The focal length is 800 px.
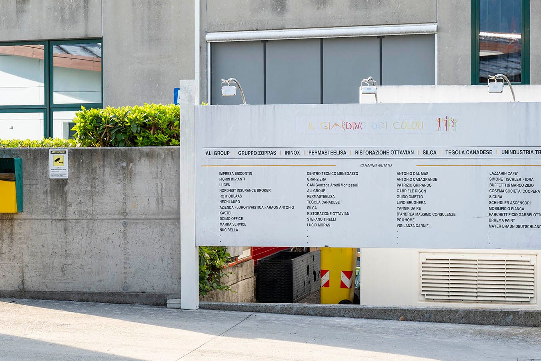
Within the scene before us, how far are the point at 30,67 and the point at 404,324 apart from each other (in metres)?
12.2

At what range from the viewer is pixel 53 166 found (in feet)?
32.0

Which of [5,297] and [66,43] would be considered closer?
[5,297]

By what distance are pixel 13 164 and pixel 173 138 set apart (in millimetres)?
1987

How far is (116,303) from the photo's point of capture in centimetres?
973

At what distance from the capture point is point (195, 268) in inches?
369

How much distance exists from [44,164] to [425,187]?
4.60 meters

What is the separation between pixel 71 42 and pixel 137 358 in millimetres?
12307

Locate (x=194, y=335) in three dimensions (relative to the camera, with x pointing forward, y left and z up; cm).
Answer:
(805, 76, -156)

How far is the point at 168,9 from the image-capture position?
1706cm

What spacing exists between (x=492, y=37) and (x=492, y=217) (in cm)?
793

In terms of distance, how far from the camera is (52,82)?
1798cm

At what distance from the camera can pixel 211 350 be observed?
290 inches

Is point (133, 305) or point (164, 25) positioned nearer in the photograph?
point (133, 305)

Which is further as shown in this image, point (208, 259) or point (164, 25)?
point (164, 25)

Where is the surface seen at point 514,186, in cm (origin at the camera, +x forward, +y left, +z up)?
(894, -267, -7)

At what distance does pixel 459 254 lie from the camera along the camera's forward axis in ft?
31.3

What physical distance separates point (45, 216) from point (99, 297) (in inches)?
47.6

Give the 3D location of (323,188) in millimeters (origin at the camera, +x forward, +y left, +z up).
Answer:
(9147, -595, -91)

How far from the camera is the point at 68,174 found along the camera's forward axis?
9.77 metres

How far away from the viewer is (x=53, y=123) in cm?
1807
